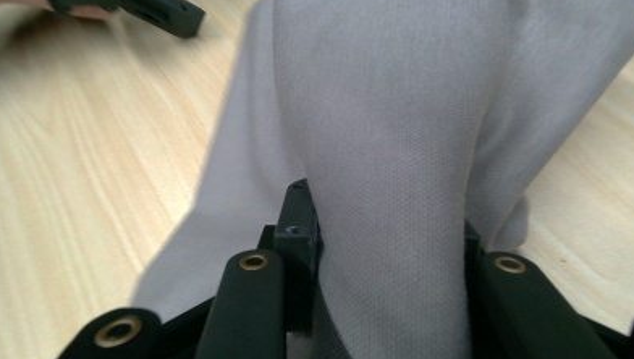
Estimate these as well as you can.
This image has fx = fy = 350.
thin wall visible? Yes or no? no
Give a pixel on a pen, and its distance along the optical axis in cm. can't see any pen
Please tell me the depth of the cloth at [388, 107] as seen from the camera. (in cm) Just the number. 7.8
